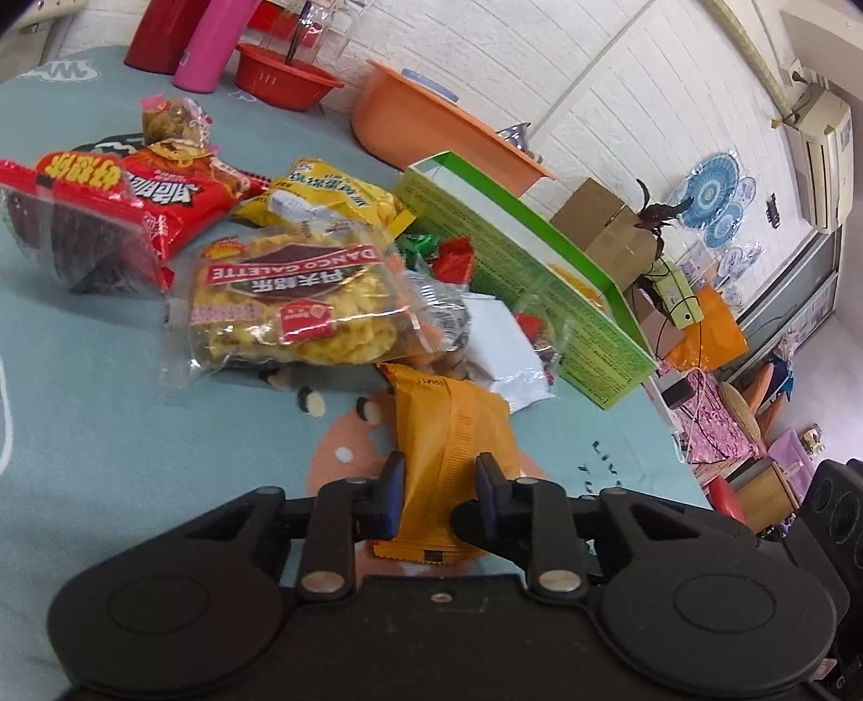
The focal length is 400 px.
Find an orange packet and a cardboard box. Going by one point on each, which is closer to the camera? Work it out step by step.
Orange packet: pixel (447, 422), depth ≈ 15.1 cm
Cardboard box: pixel (594, 217), depth ≈ 83.0 cm
Compare the depths: 15.1 < 83.0
Answer: orange packet
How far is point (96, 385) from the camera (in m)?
0.107
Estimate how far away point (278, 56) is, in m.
0.418
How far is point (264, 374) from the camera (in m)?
0.162
